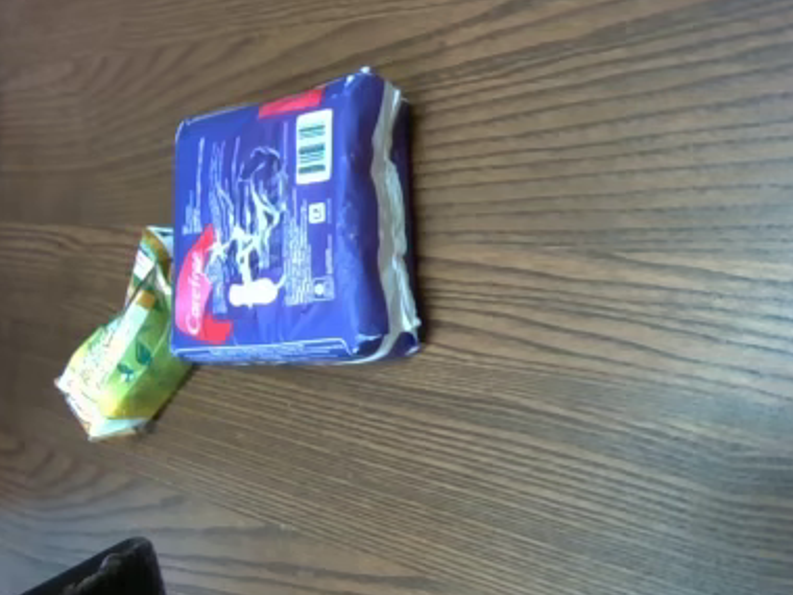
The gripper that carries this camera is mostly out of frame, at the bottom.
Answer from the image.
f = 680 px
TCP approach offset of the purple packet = 22.6 centimeters.
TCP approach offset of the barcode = 24.3 centimeters.
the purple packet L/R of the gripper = Left.
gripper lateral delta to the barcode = 7.9 centimeters to the left.
